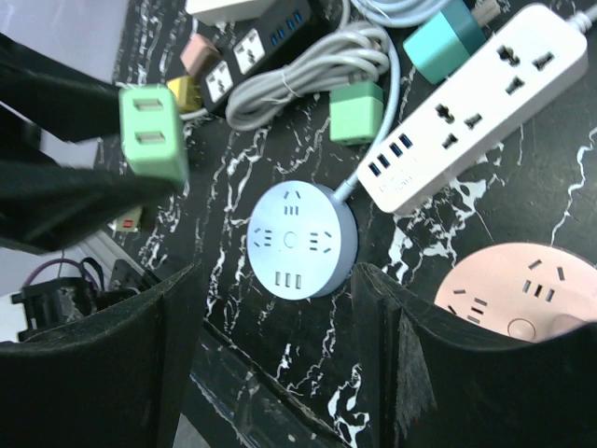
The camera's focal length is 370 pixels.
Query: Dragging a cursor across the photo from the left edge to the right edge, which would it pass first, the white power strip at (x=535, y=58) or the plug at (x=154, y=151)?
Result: the plug
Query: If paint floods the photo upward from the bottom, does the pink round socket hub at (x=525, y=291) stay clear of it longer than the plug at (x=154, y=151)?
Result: no
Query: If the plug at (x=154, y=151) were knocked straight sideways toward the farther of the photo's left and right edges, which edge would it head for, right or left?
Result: right
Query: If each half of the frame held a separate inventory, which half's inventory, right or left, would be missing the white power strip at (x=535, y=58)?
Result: left
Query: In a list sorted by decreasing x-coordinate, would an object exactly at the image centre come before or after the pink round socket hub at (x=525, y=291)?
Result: after
